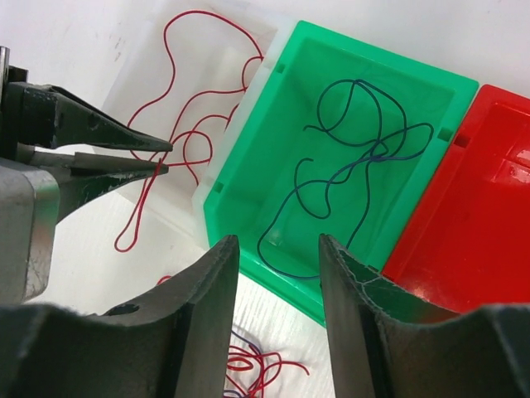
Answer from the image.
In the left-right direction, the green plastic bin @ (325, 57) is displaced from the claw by three centimetres to the right.
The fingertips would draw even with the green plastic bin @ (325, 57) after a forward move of fifteen centimetres.
